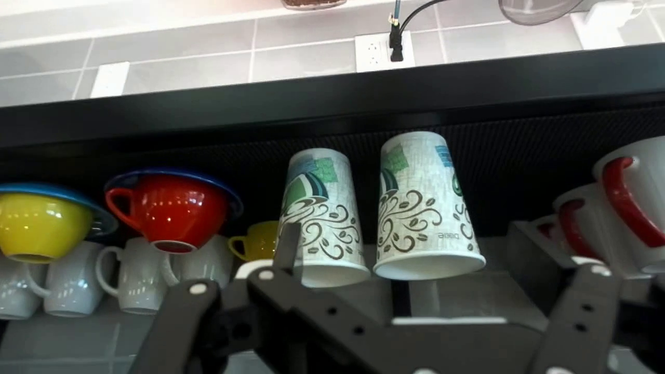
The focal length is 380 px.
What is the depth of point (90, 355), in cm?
58.1
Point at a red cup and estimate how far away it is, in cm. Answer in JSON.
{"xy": [182, 210], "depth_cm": 36.8}
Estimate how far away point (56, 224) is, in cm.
38.9
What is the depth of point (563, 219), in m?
0.408
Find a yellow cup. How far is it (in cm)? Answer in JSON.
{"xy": [44, 223], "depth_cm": 38.3}
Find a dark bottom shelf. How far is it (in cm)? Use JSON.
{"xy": [333, 98], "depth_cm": 31.8}
